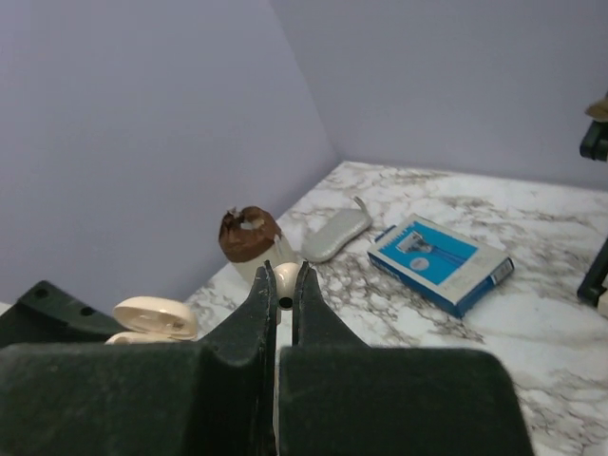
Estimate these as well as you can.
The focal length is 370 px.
From the camera, how far is the spot at (522, 21), in centimeters? A rough figure will do. -> 52
Give me the depth of the spot at (189, 246). [centimeters] A rough figure will do. -> 82
Check whether the distance from the camera to the spot at (237, 45) exceeds 100 cm. -> no
From this vantage point, how far off is the spot at (429, 104), in centimeters? A rough figure will do. -> 71
Distance, the spot at (138, 428) to the spot at (429, 104), in centimeters? A rough figure will do. -> 77
Measure how far the spot at (208, 85) and the spot at (168, 110) are from each other. [centimeters] A rough figure will do. -> 10
The spot at (138, 428) is how far from the camera, in centimeters? A rough figure will do. -> 3
How far is the spot at (168, 110) from where the picture was taken, in centimeters? A rough figure will do. -> 73
